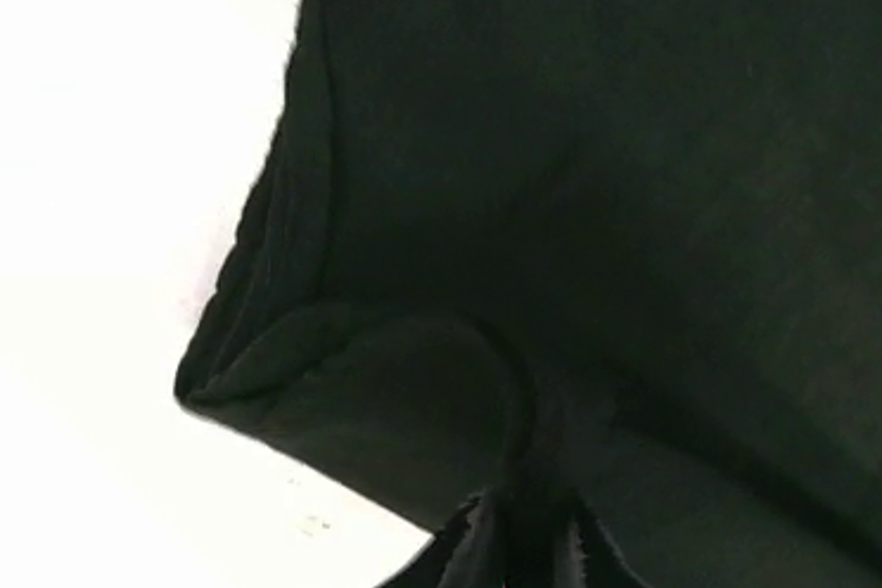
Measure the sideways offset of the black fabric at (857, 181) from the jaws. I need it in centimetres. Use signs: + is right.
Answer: 6
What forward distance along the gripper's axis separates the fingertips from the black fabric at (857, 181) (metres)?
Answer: 0.06
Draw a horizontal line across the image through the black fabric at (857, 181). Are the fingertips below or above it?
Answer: below
